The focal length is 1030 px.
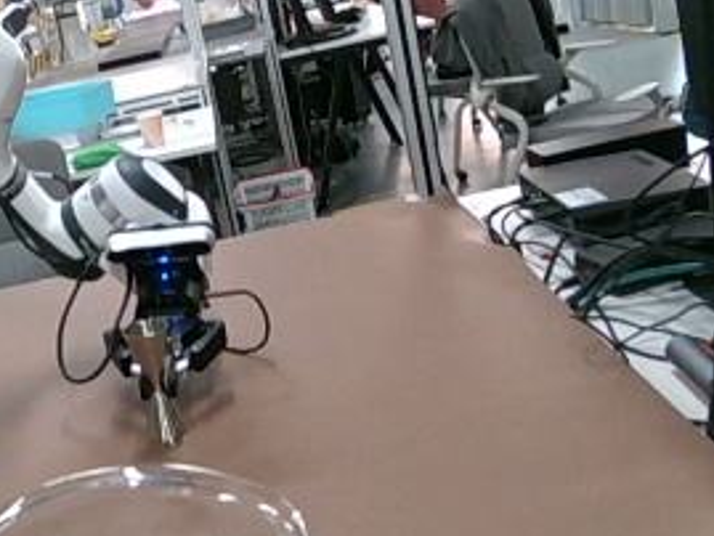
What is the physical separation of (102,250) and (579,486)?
565 mm

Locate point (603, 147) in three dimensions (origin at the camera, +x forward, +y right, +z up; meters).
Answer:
(1.620, 0.367, 0.183)

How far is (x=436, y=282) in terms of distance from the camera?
1311 mm

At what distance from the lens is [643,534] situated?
0.759 meters

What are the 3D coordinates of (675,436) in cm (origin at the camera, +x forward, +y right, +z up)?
(87.9, 25.5, -13.7)

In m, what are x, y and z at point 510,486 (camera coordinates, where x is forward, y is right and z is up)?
(0.845, 0.119, -0.175)

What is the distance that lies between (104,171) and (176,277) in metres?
0.157

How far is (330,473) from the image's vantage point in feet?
2.972

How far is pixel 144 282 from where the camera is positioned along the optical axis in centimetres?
106.2

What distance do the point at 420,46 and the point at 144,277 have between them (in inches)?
29.48

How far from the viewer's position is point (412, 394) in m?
1.029

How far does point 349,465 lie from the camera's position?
0.916m

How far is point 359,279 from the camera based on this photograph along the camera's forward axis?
1.371m

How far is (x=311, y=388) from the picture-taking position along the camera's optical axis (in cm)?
107.9

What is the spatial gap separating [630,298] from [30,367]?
72.7 cm

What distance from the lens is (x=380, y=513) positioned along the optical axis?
834mm

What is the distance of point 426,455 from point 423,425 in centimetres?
5.7
